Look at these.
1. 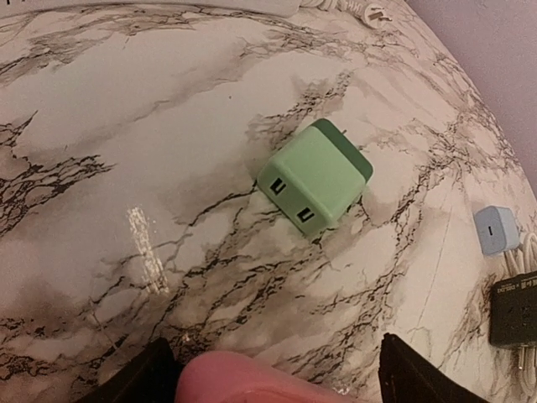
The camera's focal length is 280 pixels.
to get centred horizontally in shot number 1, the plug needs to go left.
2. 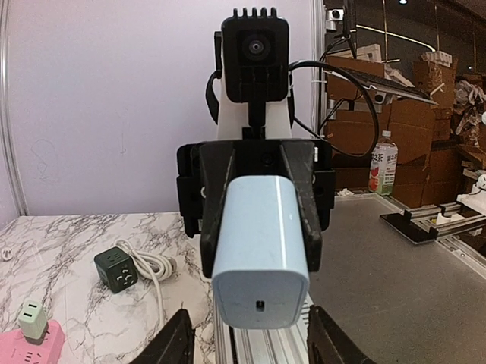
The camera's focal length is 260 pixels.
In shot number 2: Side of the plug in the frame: left.
